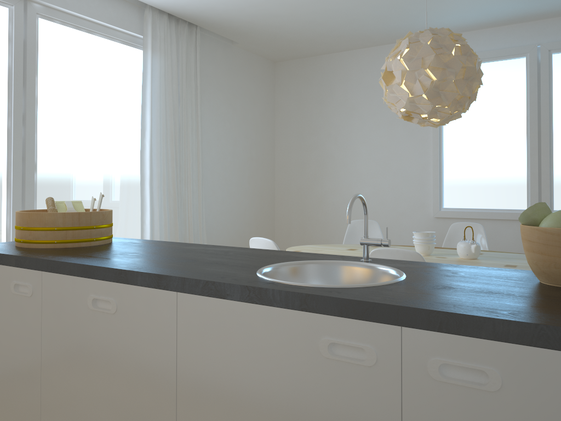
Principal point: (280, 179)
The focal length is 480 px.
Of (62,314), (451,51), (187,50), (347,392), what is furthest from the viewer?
(187,50)

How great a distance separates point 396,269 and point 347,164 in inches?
159

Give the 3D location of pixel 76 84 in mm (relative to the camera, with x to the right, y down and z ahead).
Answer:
(-1537, -717, 3652)

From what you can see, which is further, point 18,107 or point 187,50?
point 187,50

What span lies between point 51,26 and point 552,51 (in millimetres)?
4134

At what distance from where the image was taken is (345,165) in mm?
5355

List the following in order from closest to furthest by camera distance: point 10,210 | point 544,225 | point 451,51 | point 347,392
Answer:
point 347,392 → point 544,225 → point 451,51 → point 10,210

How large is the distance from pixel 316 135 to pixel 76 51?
276 cm

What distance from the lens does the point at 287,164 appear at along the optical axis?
5750 mm

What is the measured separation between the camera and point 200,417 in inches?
48.2

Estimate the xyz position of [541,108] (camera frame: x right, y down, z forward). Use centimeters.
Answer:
(232, -64, 432)

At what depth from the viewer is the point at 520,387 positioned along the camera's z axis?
33.3 inches

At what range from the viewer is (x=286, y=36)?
15.9 ft

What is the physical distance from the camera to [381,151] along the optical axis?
5.14 meters

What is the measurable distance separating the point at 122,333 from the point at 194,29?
3.69m

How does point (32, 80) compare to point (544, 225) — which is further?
point (32, 80)

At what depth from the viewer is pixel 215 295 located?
47.4 inches

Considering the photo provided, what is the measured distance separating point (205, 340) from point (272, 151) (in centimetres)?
464

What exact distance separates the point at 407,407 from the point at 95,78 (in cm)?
354

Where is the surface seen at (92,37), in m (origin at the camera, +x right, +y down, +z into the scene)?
(-1.46, -1.11, 3.78)

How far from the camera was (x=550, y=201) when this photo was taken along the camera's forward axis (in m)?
4.29

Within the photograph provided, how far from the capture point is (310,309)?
1063 millimetres

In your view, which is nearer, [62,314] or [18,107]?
[62,314]
